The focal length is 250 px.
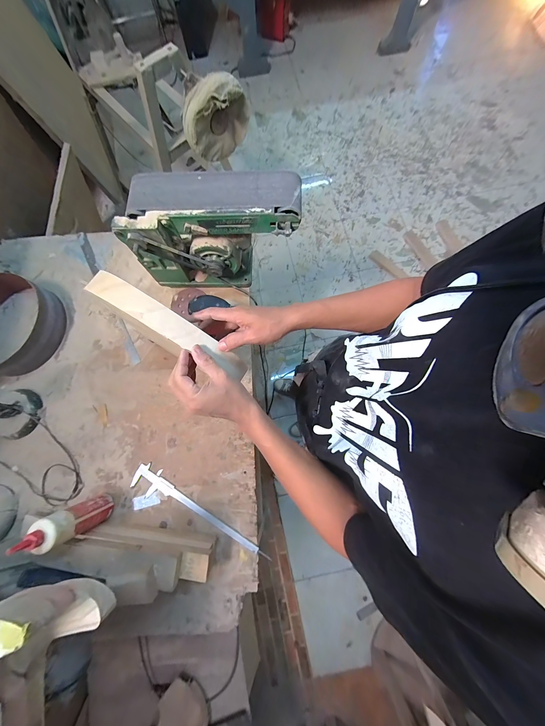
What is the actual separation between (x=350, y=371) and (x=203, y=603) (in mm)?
708

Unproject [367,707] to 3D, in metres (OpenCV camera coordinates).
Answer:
(0.413, 1.491, 1.063)

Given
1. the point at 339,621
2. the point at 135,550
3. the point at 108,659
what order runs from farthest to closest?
1. the point at 339,621
2. the point at 108,659
3. the point at 135,550

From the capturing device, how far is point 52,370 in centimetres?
76.9

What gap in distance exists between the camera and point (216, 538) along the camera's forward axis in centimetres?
65.4

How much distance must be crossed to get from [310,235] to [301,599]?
2072mm

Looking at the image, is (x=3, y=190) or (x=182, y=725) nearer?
(x=182, y=725)

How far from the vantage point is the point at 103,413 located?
2.403 ft

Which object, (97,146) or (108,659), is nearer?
(108,659)

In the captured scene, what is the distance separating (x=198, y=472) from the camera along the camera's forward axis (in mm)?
691

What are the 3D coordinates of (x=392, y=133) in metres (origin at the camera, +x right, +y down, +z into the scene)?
(0.929, -1.782, 1.909)

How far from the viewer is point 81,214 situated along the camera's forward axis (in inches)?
43.89

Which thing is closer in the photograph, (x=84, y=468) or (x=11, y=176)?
(x=84, y=468)

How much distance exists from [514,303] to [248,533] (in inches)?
28.56

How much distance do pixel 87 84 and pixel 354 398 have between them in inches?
67.76

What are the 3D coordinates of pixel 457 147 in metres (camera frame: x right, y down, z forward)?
(1.430, -1.666, 1.897)

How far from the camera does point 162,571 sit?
21.52 inches

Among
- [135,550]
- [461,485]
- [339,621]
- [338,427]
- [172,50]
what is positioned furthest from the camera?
[339,621]

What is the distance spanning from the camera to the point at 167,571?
549 mm

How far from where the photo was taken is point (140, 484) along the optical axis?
2.259ft

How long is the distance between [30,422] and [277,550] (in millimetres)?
1195

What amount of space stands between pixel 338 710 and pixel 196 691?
0.68m

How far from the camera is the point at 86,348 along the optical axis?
0.78 meters
